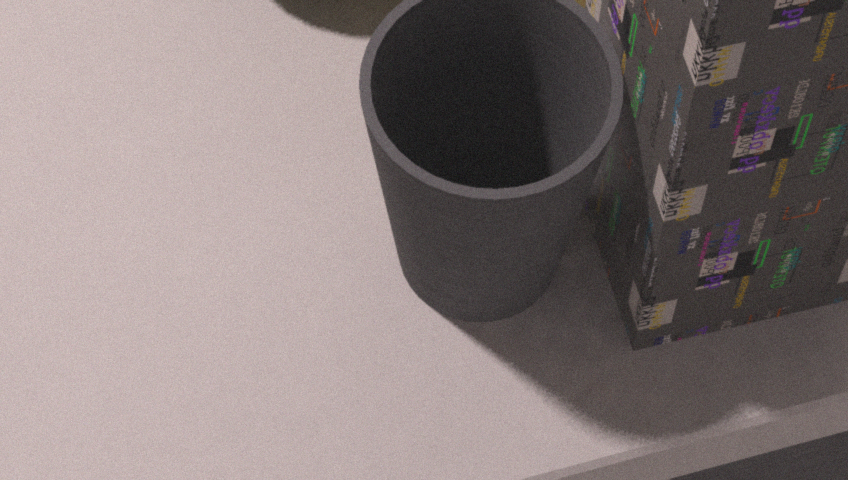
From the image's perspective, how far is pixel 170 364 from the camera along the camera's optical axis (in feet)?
2.025

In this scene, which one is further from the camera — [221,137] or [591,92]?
[221,137]

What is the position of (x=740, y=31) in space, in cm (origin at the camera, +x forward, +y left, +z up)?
(47.4, -7.1, 4.6)

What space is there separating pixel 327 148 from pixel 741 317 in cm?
13.6

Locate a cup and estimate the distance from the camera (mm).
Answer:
[489, 131], 621 mm

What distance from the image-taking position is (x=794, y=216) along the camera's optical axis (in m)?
0.567

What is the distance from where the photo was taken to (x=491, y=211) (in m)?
0.544

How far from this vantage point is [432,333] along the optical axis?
62.3 centimetres

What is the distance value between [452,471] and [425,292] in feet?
0.174

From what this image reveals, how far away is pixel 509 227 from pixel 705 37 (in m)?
0.101

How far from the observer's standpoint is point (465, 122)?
0.617 meters

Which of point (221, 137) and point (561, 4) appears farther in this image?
point (221, 137)

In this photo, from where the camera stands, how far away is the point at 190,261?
2.076ft

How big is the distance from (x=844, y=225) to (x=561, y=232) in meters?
0.077

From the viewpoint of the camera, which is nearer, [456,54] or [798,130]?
[798,130]

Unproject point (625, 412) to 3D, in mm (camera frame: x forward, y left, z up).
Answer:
(612, -58, -50)

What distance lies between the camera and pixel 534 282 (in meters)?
0.606

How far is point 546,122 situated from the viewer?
1.987 feet
